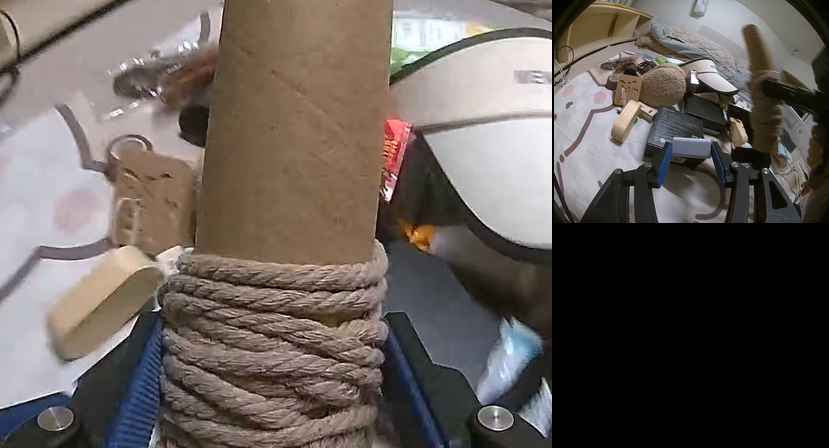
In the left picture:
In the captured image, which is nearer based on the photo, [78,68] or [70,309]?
[70,309]

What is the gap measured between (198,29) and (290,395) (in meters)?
0.52

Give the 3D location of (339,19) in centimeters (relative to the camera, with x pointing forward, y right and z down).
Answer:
(9.8, 1.4, -4.3)

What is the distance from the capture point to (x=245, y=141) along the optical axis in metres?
0.10

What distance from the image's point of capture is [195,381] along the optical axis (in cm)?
9.9

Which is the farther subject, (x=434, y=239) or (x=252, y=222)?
(x=434, y=239)

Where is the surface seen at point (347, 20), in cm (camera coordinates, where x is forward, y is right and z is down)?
(9.9, 1.5, -4.3)

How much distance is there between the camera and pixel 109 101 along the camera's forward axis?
1.557 ft

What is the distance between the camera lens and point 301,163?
99 mm

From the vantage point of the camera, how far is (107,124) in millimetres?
456

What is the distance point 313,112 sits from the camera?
3.86 inches

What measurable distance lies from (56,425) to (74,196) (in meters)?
0.35

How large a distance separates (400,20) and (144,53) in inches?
11.44

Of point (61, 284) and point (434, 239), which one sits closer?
point (434, 239)

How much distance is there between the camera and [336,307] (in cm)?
9.9

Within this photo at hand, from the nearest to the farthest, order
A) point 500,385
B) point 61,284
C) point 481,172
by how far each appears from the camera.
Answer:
point 500,385, point 481,172, point 61,284

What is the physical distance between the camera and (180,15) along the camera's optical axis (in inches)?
24.06

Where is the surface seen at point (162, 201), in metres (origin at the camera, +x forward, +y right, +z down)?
(0.357, -0.083, -0.017)

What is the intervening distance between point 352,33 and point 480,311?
20.1 centimetres

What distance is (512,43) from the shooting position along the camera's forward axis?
0.28 metres

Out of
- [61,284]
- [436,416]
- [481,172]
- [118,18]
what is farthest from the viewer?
[118,18]

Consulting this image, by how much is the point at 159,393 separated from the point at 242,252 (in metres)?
0.04
